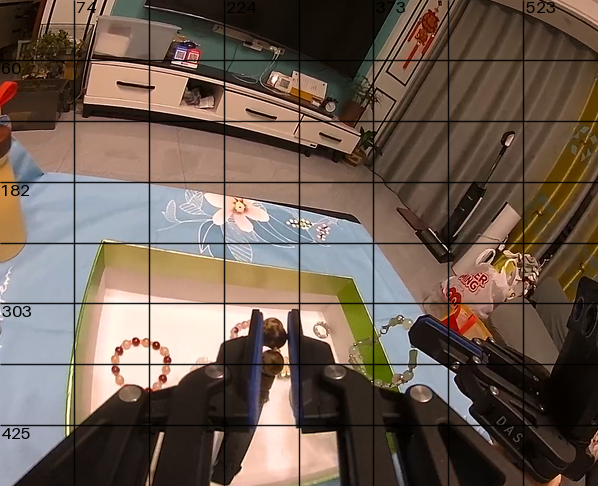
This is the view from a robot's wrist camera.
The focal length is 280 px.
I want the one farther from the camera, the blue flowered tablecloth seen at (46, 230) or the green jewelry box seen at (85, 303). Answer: The blue flowered tablecloth.
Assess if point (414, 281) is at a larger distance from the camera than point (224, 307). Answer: Yes.
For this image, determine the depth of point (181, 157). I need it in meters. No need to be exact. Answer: 1.3 m.
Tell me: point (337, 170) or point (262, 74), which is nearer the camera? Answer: Point (262, 74).
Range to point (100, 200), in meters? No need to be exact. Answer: 0.3 m.
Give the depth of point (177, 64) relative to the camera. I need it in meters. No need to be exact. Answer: 1.3 m.
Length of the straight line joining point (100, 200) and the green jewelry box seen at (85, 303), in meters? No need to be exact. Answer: 0.2 m.
